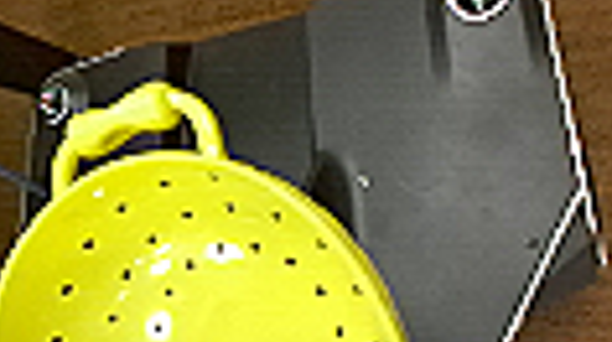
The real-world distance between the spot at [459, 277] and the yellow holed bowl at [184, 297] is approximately 291 millimeters.
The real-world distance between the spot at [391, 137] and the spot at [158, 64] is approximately 324 millimeters.
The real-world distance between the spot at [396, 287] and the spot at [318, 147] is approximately 153 millimeters.
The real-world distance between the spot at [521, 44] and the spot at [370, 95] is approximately 140 millimeters.
